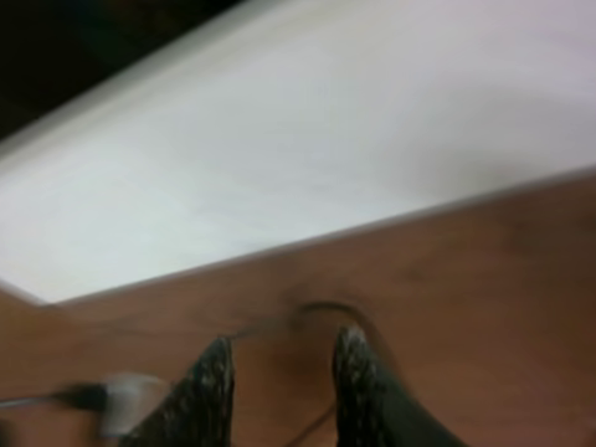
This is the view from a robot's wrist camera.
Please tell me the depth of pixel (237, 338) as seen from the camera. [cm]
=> 67.0
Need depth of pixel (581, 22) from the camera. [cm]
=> 40.7
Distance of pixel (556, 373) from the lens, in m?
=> 0.451
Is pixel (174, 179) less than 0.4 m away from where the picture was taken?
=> No.
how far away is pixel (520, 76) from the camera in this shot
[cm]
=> 45.4
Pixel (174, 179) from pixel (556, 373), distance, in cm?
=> 54.5
